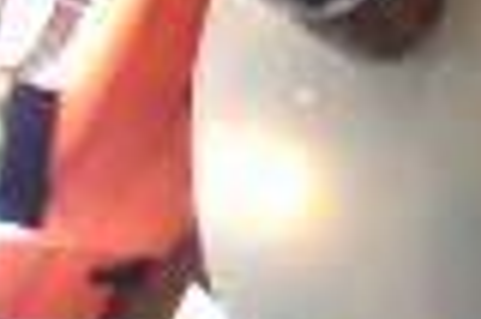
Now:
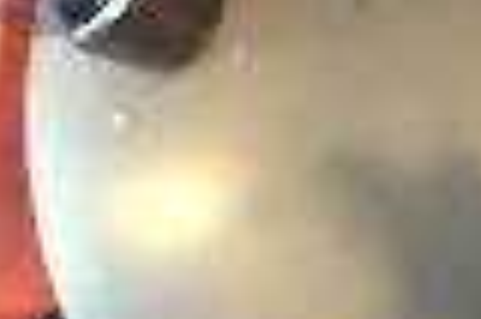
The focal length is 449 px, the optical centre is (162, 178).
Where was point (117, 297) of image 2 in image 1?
[273, 268]
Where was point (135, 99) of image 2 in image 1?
[327, 80]
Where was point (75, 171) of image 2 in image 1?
[248, 137]
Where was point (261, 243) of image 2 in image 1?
[435, 247]
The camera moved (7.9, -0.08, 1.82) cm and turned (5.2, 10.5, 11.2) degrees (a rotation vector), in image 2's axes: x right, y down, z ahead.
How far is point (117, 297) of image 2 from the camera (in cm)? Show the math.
Match in image 1: (273, 268)
Lens distortion: small
Without the rotation = (273, 268) rotated by (-5.2, -10.5, -11.2) degrees = (209, 292)
Parallax in x = 209 - 117 = 92 px
Pixels from centre = 209 - 162 = 47 px
Depth = (focal length * move right - pixels from centre * move ahead) / parallax = (449 * 7.9 - 47 * 1.82) / 92 = (3547.1 - 85.54) / 92 = 3461.56 / 92 = 37.6 cm
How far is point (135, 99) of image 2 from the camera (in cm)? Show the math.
Match in image 1: (327, 80)
Lens distortion: too large to triangulate
Depth: about 39.3 cm
